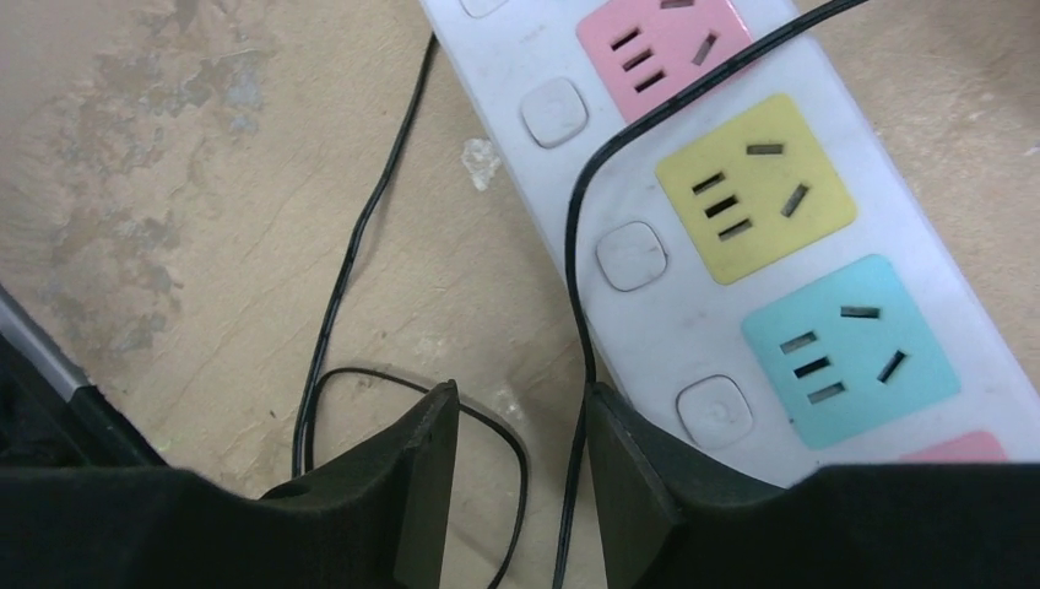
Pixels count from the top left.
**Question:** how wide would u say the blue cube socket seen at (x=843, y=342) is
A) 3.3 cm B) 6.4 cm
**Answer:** A)

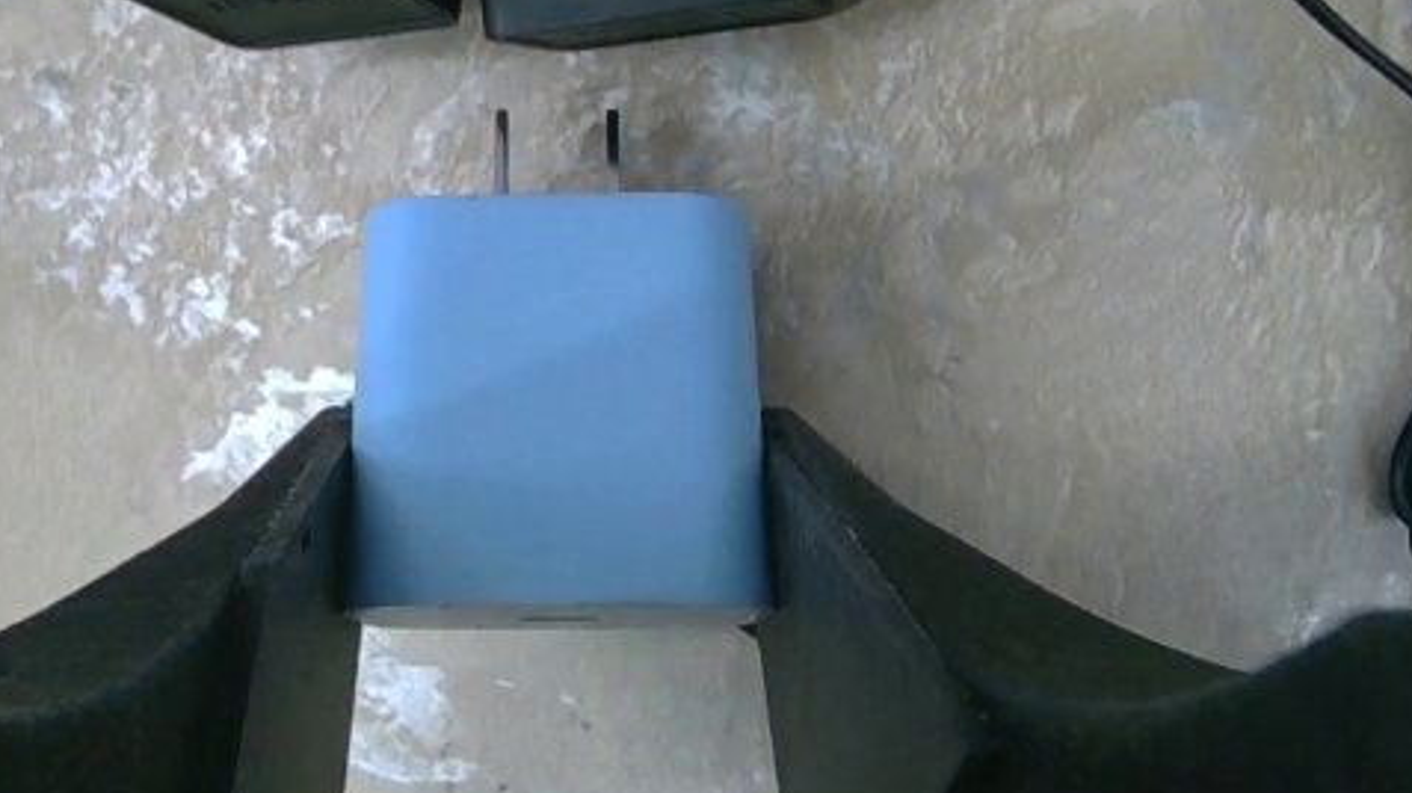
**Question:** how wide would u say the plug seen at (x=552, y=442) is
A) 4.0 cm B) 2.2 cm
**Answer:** A)

